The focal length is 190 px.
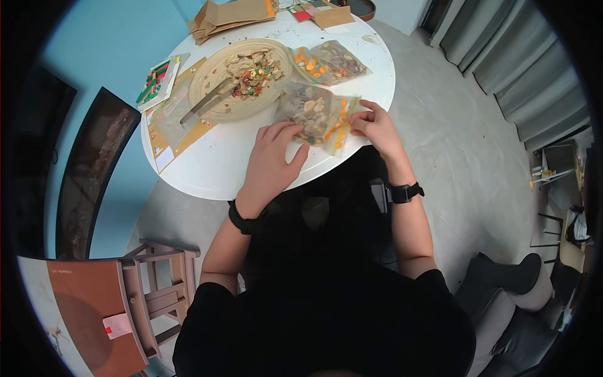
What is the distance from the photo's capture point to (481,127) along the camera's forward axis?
99.6 cm

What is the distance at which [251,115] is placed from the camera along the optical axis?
41.1cm

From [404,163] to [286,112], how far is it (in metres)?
0.252

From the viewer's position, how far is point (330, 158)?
15.96 inches

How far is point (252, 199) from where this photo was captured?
0.303 metres

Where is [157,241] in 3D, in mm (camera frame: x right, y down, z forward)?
(-1051, 361, 1030)

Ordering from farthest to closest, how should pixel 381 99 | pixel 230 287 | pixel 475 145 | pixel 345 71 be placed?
pixel 475 145 → pixel 381 99 → pixel 345 71 → pixel 230 287

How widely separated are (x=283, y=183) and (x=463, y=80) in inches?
73.20

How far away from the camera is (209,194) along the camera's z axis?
41.5 cm

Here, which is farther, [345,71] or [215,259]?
[345,71]

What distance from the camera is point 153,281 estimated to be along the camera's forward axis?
941mm

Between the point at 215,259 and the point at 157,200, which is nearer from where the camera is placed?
the point at 215,259

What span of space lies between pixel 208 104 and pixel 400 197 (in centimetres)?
49.5

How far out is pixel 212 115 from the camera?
0.408m

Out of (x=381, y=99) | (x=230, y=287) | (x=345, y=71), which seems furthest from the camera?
(x=381, y=99)

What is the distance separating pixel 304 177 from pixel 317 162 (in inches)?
1.60

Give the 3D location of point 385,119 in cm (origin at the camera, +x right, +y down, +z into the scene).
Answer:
(15.2, -13.6, 32.7)

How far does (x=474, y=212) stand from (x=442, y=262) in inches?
16.92

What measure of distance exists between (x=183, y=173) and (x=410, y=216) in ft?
1.750

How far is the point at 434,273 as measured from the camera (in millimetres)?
929

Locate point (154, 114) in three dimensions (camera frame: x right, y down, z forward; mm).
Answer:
(-510, -257, 463)

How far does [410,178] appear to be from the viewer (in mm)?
323

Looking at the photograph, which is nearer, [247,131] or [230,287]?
[230,287]
